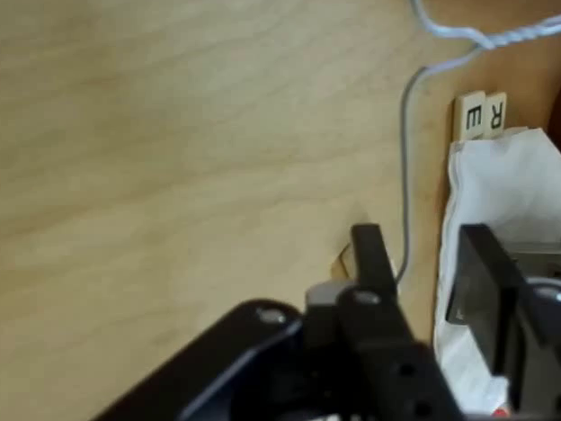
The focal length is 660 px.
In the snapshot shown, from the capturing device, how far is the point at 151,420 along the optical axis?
0.095 m

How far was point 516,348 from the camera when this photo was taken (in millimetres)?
131

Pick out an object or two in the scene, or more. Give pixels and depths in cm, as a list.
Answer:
- table (87,130): 14.8 cm

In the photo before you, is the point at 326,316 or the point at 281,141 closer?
the point at 326,316

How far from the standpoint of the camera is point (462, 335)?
1.015 ft

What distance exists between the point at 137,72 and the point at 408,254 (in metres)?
0.145

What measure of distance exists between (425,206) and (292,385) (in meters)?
0.158

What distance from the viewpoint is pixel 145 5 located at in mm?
150

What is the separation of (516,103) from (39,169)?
0.228 metres

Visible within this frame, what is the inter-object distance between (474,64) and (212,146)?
0.137m

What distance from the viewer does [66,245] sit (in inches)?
5.97

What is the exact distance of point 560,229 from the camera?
32.9 centimetres

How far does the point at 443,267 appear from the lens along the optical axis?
281mm

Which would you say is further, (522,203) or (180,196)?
(522,203)

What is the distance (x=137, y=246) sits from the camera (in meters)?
0.166

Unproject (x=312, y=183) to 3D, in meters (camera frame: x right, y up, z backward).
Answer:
(0.010, 0.008, -0.209)

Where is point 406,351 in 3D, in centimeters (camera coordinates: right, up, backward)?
(2.0, -2.2, -10.2)

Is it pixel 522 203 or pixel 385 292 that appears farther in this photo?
pixel 522 203
